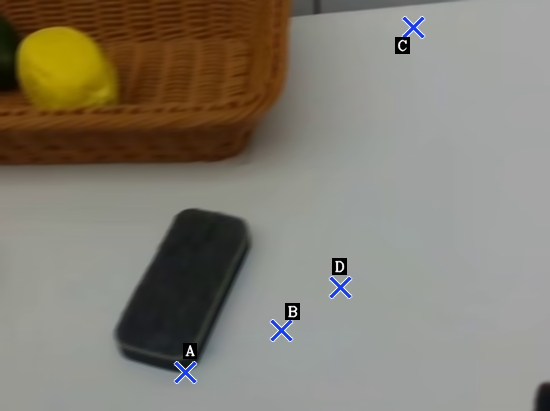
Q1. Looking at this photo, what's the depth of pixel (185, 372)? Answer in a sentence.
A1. The camera is 0.438 meters from pixel (185, 372).

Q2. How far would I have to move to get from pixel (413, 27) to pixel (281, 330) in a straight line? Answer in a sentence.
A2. That's roughly 0.320 meters.

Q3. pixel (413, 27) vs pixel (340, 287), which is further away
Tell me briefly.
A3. Pixel (413, 27), by depth.

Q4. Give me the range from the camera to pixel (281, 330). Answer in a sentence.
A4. I'd say 0.455 meters.

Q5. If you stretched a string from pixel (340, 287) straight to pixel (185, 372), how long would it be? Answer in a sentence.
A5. It comes to 0.109 meters.

